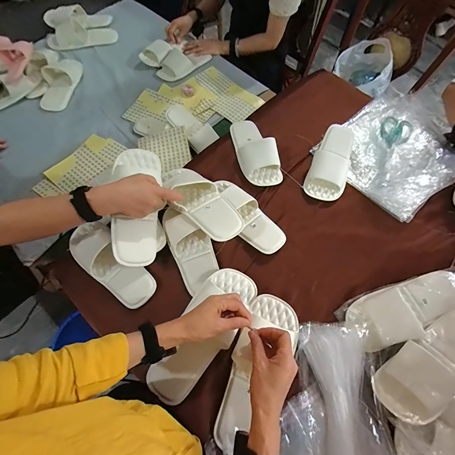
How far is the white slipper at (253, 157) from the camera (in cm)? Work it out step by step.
Edge pixels: (248, 120), (266, 186)
Actual span across the view ≈ 18.6 cm
Apparent span = √((266 - 248)² + (186 - 120)²) = 68 px
Focal length ≈ 260 px
Depth = focal length · actual span / apparent span = 260 · 18.6 / 68 = 71.1 cm
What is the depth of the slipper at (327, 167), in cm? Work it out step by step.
Edge pixels: (343, 126), (319, 200)
Actual span across the view ≈ 20.5 cm
Apparent span = √((343 - 319)² + (200 - 126)²) = 78 px
Depth = focal length · actual span / apparent span = 260 · 20.5 / 78 = 68.3 cm
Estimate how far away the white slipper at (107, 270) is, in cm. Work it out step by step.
Edge pixels: (78, 227), (143, 305)
Actual span across the view ≈ 21.5 cm
Apparent span = √((143 - 78)² + (305 - 227)²) = 102 px
Depth = focal length · actual span / apparent span = 260 · 21.5 / 102 = 54.8 cm
